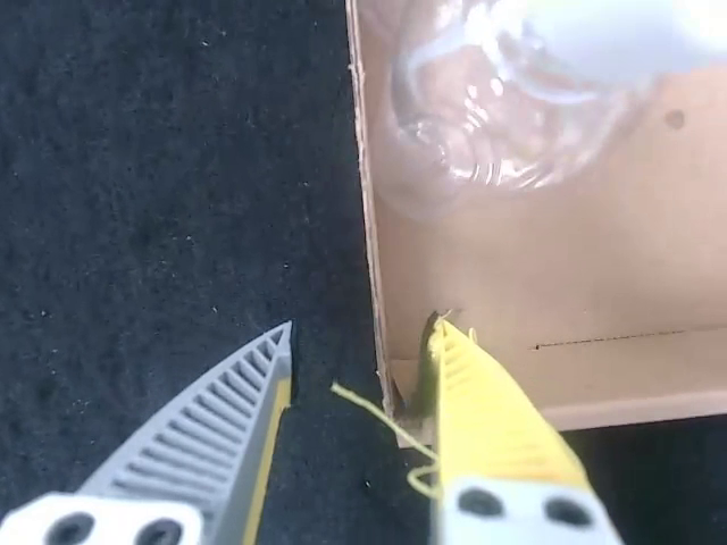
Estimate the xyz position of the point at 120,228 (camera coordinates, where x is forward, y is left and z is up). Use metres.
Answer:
(0.162, 0.072, 0.011)

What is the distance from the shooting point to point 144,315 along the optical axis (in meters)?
0.162

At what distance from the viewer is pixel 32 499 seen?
163 millimetres

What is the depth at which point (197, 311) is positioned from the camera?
163 millimetres

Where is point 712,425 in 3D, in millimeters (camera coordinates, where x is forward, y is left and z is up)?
(167, -117, -52)

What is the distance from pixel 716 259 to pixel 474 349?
0.102 meters

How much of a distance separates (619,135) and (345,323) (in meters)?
0.105

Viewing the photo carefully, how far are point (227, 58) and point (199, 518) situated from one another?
0.445 feet

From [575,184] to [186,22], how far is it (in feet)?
0.434

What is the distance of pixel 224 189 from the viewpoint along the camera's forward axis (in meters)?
0.162

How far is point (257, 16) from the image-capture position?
0.162 meters

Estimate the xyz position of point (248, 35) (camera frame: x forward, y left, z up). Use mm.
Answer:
(162, 32, 72)

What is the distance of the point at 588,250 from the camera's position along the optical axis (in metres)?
0.165

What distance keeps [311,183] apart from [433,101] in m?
0.046

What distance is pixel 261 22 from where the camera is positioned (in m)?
0.162

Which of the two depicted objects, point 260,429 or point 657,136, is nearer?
point 260,429

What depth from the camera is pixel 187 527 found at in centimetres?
7.1

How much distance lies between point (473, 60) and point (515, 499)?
132mm

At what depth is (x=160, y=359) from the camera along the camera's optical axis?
0.534ft
